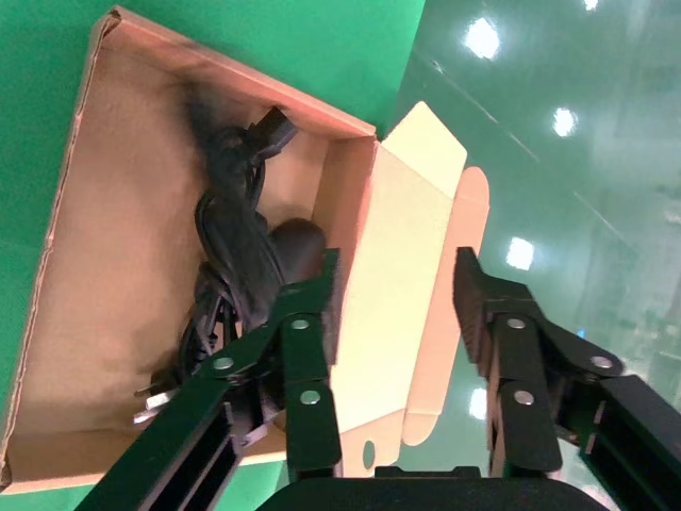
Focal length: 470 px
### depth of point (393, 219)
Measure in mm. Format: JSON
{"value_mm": 419}

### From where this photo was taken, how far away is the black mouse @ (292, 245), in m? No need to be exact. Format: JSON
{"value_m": 0.34}

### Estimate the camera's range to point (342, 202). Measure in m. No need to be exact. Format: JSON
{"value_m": 0.35}

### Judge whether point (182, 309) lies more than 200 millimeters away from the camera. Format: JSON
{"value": true}

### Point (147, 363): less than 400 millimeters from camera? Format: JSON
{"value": true}

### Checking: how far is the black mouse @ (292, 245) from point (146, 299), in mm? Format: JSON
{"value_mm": 102}

